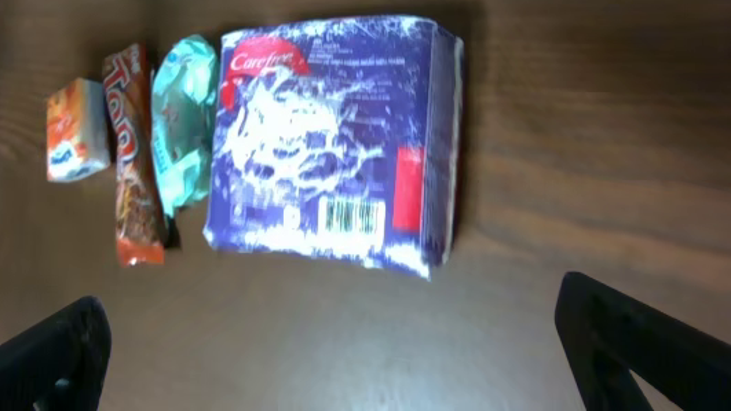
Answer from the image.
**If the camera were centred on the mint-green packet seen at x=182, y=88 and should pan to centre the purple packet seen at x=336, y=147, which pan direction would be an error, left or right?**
left

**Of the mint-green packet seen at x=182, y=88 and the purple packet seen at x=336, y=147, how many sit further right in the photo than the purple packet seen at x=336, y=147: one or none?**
none

